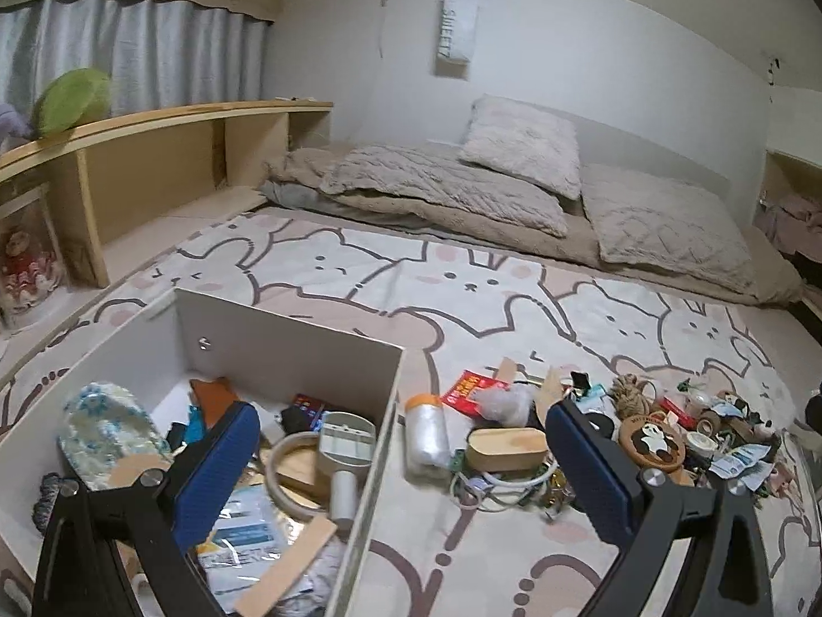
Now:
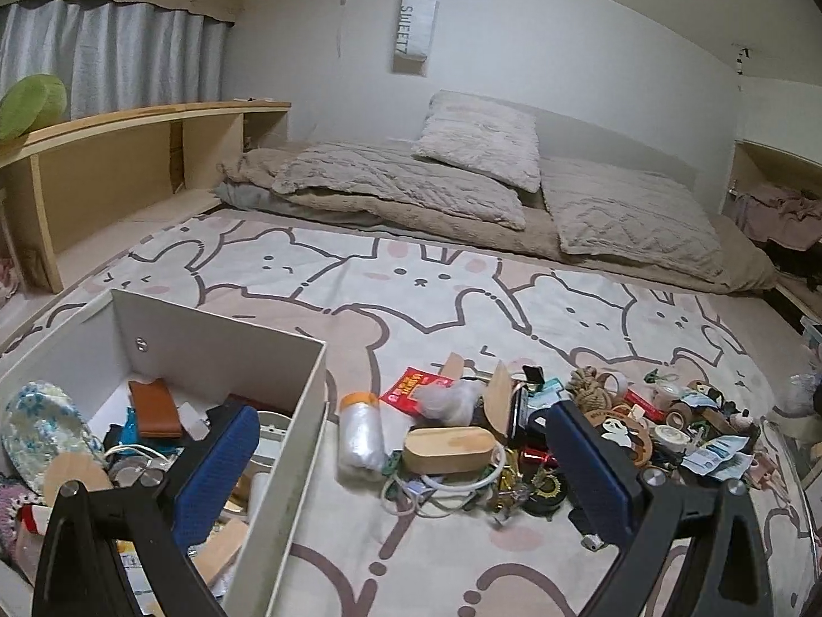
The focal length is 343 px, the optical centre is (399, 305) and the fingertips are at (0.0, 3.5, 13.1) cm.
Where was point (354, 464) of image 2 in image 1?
[423, 462]
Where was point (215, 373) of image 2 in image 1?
[283, 374]
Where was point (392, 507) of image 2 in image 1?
[457, 502]
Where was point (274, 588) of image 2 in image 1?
[355, 581]
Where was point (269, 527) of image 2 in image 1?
[354, 523]
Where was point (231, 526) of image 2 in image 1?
[316, 524]
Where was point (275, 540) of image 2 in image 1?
[358, 535]
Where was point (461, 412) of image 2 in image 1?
[519, 415]
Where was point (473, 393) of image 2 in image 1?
[529, 397]
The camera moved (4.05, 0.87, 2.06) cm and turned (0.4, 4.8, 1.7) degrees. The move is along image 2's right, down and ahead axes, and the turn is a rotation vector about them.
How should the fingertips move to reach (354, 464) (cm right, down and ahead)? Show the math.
In image 1: (423, 462)
Lens distortion: too large to triangulate
Depth ≈ 27.1 cm
Right of the camera ≈ -3.9 cm
Down from the camera ≈ 13.6 cm
Offset = (right, down, depth) - fingertips = (-3.9, 13.6, 27.1) - (0.0, 3.5, 13.1) = (-3.9, 10.1, 14.0) cm
Between the fingers? no
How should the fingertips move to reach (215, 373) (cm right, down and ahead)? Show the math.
In image 1: (283, 374)
Lens distortion: too large to triangulate
Depth ≈ 30.6 cm
Right of the camera ≈ -18.5 cm
Down from the camera ≈ 6.9 cm
Offset = (right, down, depth) - fingertips = (-18.5, 6.9, 30.6) - (0.0, 3.5, 13.1) = (-18.5, 3.4, 17.5) cm
Between the fingers? no
